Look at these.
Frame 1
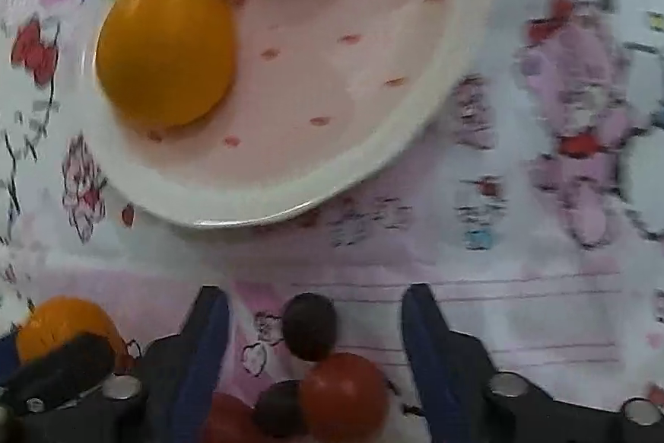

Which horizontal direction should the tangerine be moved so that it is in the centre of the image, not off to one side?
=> Right.
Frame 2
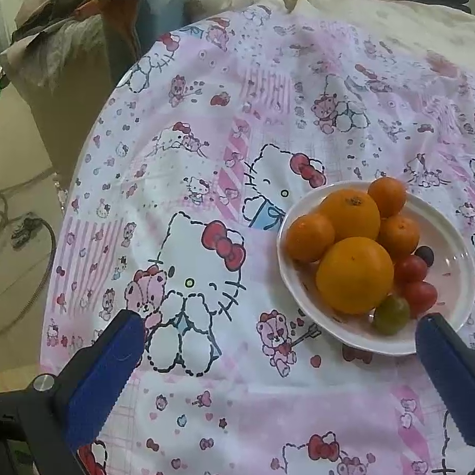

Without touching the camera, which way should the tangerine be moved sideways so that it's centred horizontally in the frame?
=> Left.
